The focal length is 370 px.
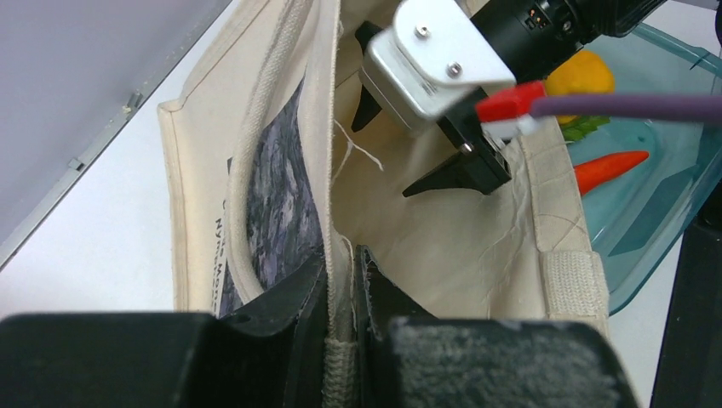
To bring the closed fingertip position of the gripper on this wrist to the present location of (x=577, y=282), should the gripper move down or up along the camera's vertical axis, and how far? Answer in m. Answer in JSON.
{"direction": "down", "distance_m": 0.025}

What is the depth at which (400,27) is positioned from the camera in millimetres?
143

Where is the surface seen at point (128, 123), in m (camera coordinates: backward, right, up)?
(-0.526, -0.333, 0.123)

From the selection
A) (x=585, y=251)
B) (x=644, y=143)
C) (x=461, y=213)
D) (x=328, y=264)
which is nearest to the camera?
(x=328, y=264)

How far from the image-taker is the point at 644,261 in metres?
0.318

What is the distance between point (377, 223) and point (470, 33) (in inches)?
8.77

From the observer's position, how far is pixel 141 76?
560 millimetres

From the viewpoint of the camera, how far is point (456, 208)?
30.4 cm

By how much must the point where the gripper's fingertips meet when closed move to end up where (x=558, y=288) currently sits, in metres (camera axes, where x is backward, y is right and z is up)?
(-0.060, 0.119, -0.029)

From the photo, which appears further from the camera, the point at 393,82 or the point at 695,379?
the point at 695,379

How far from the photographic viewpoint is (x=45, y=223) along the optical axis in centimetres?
47.5

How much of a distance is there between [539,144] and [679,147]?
0.304 m

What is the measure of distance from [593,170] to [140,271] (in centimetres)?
53.3

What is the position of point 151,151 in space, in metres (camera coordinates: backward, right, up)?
(-0.502, -0.284, 0.078)

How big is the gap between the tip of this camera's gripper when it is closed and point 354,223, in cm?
21.4

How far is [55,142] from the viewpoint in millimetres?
486

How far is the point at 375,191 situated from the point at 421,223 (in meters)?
0.056

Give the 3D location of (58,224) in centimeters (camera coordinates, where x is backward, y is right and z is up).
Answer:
(-47.1, -38.9, -2.1)

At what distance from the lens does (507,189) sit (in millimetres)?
266

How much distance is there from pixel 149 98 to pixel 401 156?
43.7 centimetres

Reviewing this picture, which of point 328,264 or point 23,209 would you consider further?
point 23,209

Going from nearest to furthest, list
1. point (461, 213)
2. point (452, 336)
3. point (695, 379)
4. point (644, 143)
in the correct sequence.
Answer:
point (452, 336), point (461, 213), point (695, 379), point (644, 143)

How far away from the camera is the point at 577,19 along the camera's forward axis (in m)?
0.191

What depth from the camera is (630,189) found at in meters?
0.419

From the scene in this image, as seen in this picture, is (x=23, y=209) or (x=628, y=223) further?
(x=23, y=209)

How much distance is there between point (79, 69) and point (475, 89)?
0.545m

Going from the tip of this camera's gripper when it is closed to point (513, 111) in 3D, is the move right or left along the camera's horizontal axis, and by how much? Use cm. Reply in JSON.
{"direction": "right", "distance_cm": 5.9}
